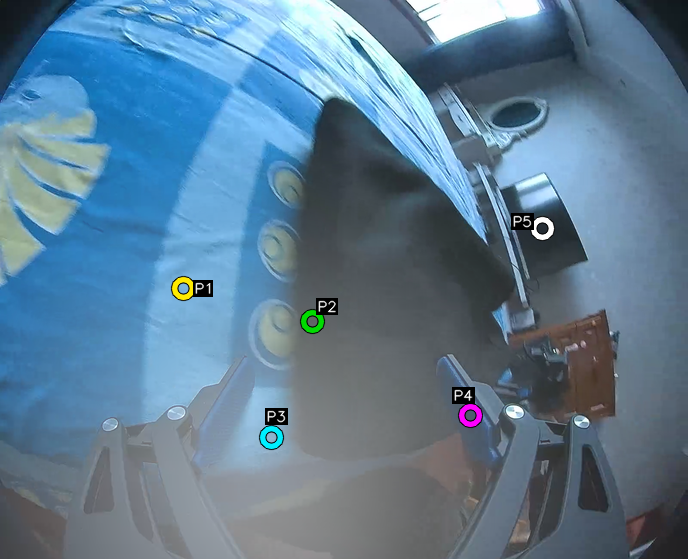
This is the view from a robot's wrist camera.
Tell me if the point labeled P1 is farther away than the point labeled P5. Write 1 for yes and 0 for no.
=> 0
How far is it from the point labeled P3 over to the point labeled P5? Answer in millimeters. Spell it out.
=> two thousand one hundred forty-eight millimetres
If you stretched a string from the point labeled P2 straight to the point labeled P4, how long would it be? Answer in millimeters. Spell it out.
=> eighty-three millimetres
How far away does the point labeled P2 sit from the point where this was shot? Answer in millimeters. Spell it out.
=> one hundred twenty-seven millimetres
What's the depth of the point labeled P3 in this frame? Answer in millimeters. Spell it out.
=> one hundred seven millimetres
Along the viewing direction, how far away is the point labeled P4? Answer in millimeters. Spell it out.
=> seventy-eight millimetres
